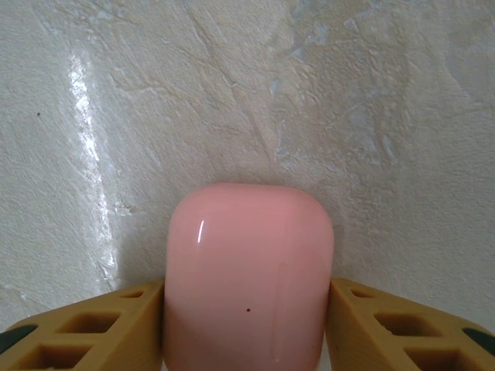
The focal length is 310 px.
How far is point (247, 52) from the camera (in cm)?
9.0
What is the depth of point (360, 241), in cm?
9.7
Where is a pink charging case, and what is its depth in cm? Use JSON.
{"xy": [250, 251], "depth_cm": 7.6}
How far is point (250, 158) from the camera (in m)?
0.093
